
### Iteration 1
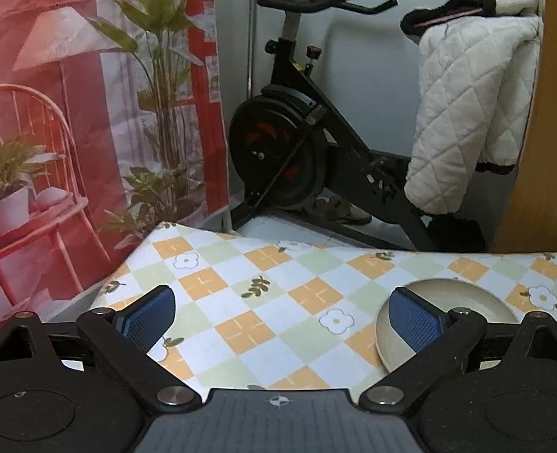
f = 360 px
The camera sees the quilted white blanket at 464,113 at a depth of 70.2 centimeters.

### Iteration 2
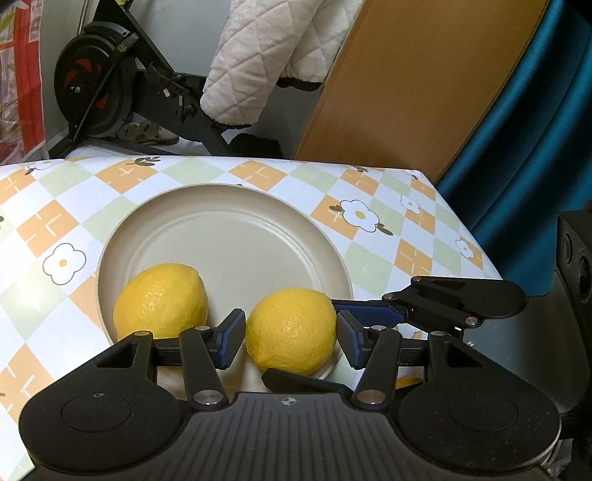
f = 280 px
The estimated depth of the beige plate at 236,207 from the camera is 25.6 centimeters.
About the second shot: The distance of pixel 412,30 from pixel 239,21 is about 37.6 centimeters.
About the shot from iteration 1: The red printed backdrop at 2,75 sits 52.7 centimeters from the camera.
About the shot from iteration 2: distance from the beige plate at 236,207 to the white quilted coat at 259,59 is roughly 44.8 centimeters
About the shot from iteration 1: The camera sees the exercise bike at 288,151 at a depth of 129.1 centimeters.
